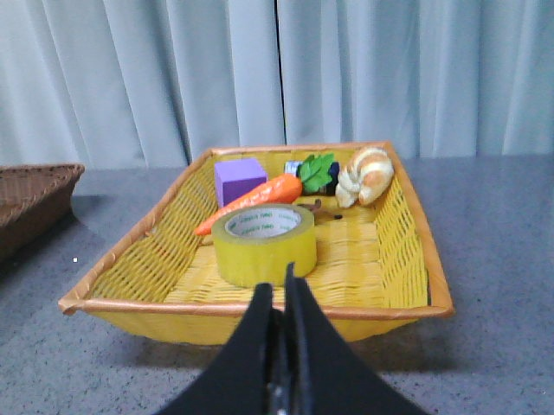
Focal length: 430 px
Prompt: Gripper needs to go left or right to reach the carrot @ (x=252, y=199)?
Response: left

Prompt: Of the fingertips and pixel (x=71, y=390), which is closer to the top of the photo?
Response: the fingertips

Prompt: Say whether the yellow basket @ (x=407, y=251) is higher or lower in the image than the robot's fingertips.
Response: higher

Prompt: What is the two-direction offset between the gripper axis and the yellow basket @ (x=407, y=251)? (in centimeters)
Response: 11.7 cm to the right, 11.3 cm down

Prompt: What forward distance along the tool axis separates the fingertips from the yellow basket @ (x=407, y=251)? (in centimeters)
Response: 25.3 cm

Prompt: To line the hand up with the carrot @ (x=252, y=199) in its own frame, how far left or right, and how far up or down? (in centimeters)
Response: 3.3 cm to the left, 11.3 cm down

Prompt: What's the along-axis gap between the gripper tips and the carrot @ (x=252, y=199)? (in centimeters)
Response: 38.6 cm

